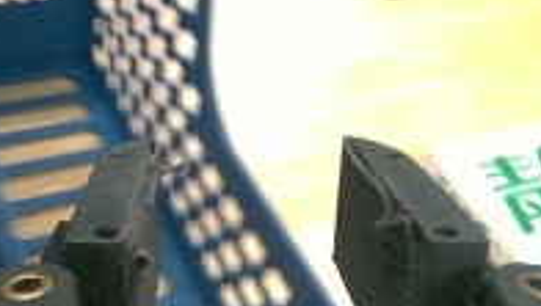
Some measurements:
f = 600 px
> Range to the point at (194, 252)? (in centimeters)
The camera is 26.3 centimeters from the point at (194, 252).
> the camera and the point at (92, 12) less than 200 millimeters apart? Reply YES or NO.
NO
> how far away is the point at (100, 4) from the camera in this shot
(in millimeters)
314 millimeters or so.
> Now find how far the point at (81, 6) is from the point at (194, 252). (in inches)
It comes to 6.3 inches.
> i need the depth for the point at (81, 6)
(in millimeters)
326 millimeters, roughly.
